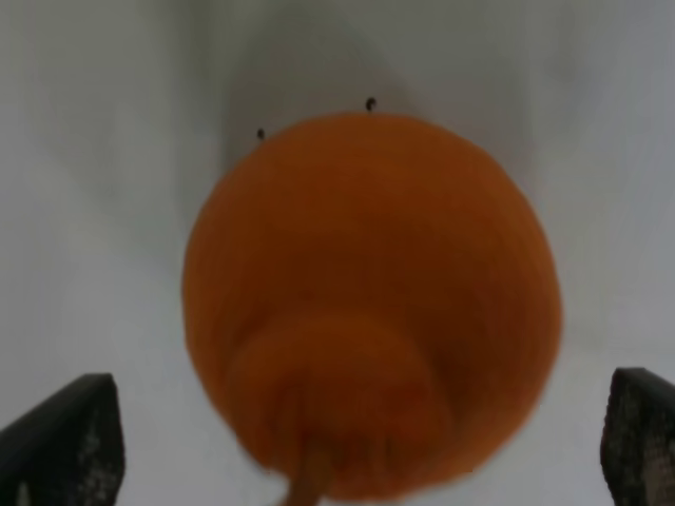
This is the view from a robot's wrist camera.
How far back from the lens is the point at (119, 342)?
About 139 mm.
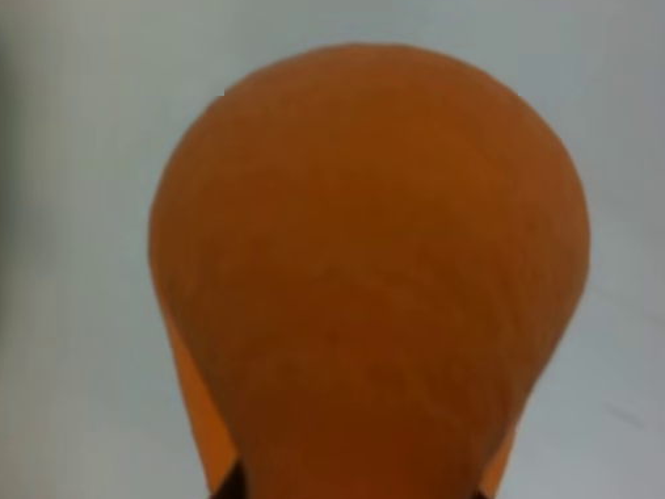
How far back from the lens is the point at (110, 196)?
About 300 mm.
